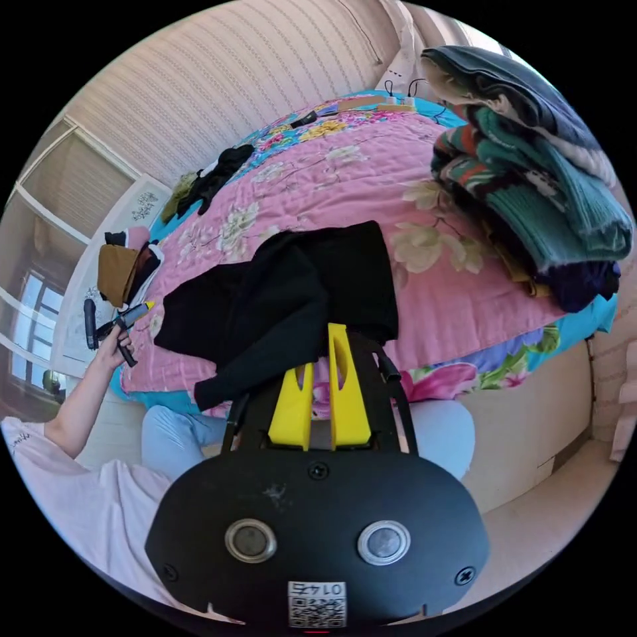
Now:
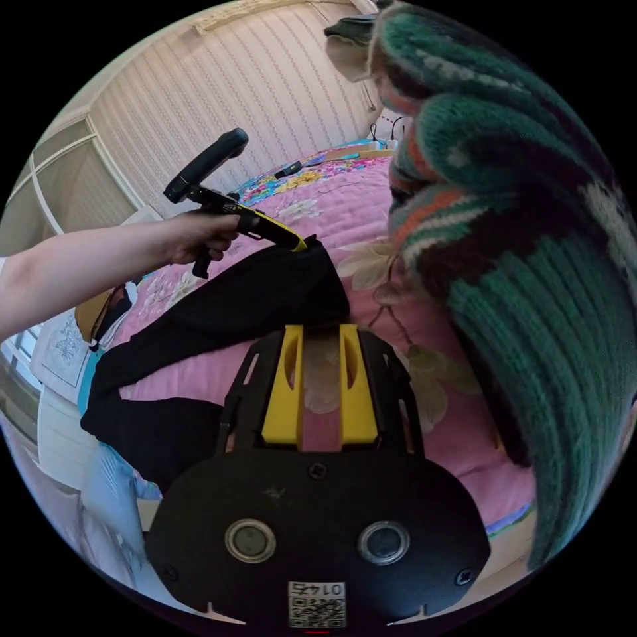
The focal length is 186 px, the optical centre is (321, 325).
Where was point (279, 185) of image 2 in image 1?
[300, 133]
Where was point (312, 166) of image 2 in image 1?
[329, 115]
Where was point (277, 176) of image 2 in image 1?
[293, 126]
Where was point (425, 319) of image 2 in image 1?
[464, 226]
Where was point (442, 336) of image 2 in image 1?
[475, 234]
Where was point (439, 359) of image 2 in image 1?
[476, 244]
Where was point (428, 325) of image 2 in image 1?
[467, 229]
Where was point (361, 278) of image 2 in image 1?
[421, 202]
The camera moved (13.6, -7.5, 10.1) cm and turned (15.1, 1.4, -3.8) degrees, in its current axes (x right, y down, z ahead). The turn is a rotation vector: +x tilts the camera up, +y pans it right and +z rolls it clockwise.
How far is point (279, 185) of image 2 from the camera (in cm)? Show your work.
In image 1: (300, 133)
Lens distortion: too large to triangulate
Depth ≈ 70.7 cm
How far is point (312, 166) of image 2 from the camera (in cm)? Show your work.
In image 1: (329, 115)
Lens distortion: too large to triangulate
Depth ≈ 76.6 cm
